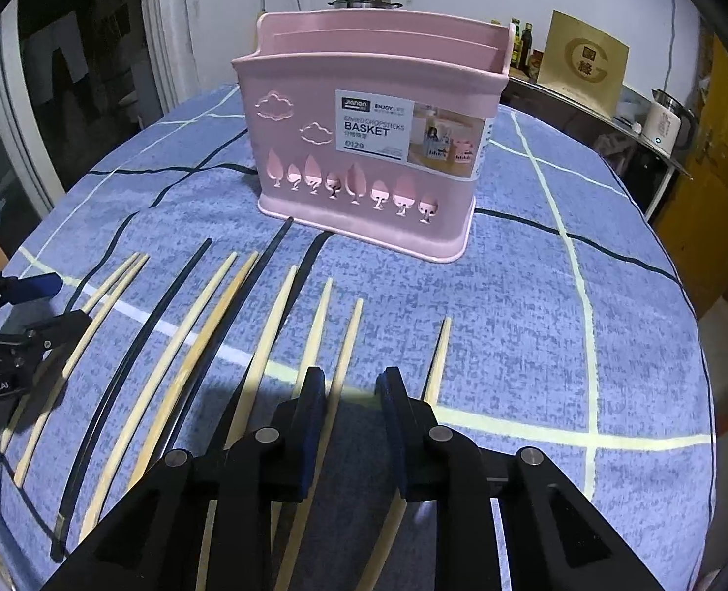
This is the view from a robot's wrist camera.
The distance from the camera to point x=369, y=214 is 17 centimeters.
Measured point to point, point x=379, y=74 and point x=250, y=314 are 13 centimeters apart.
Relative to the camera, point x=543, y=291 sits at a depth of 16 centimeters.
Point x=379, y=74 sits 11 centimeters from the camera.
